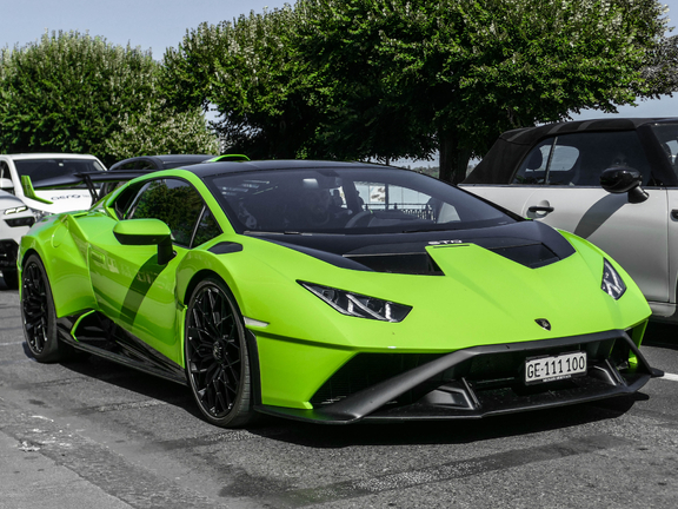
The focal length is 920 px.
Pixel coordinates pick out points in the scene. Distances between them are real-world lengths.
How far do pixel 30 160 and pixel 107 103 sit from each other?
35886 millimetres

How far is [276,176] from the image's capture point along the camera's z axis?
5.05 meters

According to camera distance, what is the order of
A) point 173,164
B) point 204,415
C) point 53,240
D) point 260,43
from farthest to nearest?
point 260,43, point 173,164, point 53,240, point 204,415

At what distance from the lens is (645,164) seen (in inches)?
259

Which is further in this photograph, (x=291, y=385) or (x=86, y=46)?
(x=86, y=46)

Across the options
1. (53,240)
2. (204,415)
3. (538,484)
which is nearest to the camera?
(538,484)

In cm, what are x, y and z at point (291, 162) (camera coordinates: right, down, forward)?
(-28, -54, 540)

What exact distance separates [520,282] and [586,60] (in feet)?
92.4

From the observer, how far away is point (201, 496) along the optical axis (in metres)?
3.42

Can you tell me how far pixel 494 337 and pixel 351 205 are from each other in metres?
1.49

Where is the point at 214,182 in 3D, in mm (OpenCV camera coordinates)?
(-674, -393, 5011)

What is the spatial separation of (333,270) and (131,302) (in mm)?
1678

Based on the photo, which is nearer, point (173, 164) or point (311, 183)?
point (311, 183)

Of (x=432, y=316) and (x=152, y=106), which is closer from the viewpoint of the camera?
(x=432, y=316)

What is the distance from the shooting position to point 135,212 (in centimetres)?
564

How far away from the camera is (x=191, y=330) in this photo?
178 inches

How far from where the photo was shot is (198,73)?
158 ft

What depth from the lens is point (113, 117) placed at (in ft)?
163

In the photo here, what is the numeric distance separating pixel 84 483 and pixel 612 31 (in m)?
31.4

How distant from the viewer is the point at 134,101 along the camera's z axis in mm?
50081

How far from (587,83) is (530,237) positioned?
2792 cm

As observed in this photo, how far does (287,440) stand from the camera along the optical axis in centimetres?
421

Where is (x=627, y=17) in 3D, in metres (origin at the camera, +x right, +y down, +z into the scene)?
(11.71, -9.61, 37.62)
